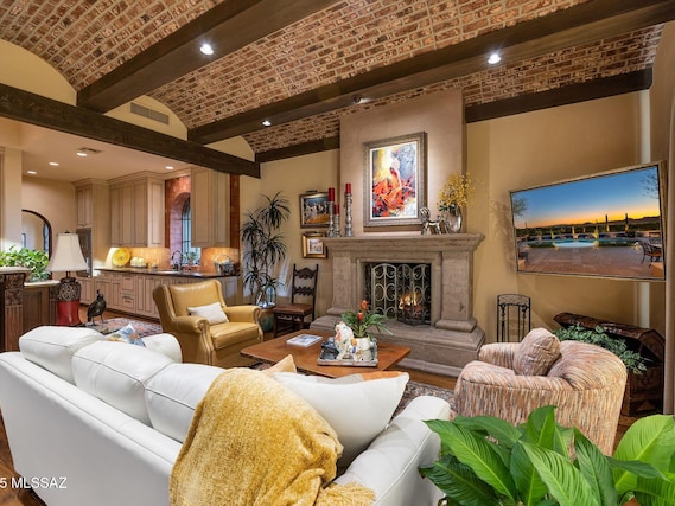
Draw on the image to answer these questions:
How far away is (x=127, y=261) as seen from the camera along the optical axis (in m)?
6.88

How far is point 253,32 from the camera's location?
2.34 m

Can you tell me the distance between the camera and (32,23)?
2.94 metres

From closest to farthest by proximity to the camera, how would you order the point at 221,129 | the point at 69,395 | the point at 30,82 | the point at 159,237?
1. the point at 69,395
2. the point at 30,82
3. the point at 221,129
4. the point at 159,237

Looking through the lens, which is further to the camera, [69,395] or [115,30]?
[115,30]

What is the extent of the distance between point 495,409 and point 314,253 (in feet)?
12.2

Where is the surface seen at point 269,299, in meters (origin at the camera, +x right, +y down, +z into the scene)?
(-1.14, 0.78, 5.38)

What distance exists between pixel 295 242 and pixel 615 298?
4135 millimetres

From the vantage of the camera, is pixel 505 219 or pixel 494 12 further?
pixel 505 219

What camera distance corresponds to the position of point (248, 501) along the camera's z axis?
75 centimetres

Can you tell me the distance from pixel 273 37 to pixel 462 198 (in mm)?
2543

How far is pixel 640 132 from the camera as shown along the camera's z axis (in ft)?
9.93

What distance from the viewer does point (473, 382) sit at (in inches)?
65.4

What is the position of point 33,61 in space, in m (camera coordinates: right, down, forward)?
(-3.04, -1.93, 3.23)

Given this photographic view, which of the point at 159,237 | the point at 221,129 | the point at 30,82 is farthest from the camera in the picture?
the point at 159,237

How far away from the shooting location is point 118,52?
9.97 ft

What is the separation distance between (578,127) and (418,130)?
165 cm

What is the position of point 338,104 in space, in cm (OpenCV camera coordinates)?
(2, -168, 359)

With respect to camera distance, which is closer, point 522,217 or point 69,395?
point 69,395

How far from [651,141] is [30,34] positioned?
5892mm

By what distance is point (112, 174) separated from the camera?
20.4ft

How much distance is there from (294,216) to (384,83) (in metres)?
2.66

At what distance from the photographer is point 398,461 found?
2.96 feet
